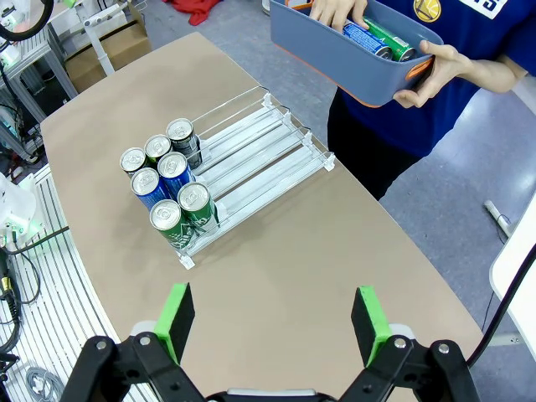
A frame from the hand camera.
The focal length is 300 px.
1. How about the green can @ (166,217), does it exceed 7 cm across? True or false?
False.
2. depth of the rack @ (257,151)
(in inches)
26.0 in.
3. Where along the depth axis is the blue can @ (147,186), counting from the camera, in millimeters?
473 mm.
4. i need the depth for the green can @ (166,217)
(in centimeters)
45.2 cm.
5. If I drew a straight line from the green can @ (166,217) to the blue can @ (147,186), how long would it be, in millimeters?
69 mm.
